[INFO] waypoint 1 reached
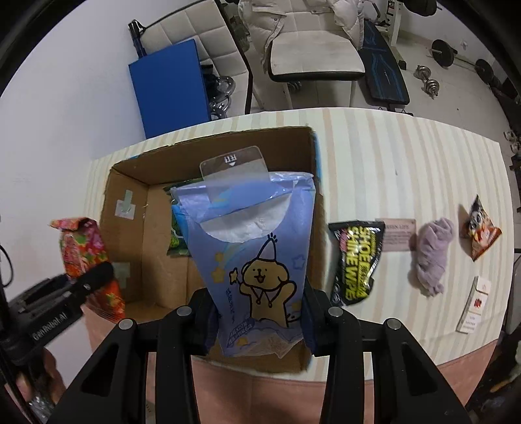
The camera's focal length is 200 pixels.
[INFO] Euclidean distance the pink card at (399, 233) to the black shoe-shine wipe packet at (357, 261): 9 centimeters
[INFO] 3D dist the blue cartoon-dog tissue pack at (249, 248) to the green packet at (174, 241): 24 centimeters
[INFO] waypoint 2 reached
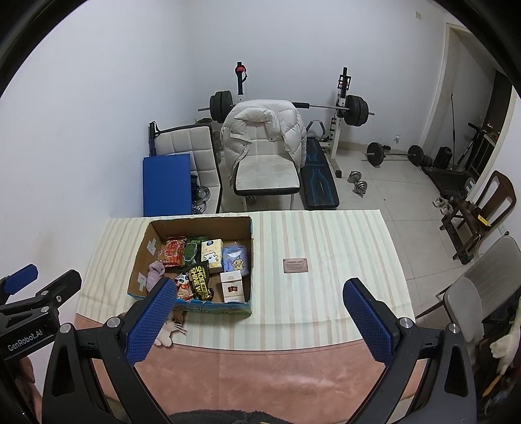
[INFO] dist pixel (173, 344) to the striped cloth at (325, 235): 58 centimeters
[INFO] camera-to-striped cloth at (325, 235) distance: 64 centimeters
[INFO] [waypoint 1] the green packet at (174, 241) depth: 29 centimeters
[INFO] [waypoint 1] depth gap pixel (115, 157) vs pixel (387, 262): 19 centimeters
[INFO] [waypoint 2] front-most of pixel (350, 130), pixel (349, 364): Pixel (349, 364)
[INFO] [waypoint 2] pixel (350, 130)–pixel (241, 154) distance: 154 centimeters
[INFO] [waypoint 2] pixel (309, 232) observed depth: 65 centimeters
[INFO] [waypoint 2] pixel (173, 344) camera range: 44 centimeters
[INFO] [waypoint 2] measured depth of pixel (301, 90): 173 centimeters
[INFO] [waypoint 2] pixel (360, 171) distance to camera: 197 centimeters
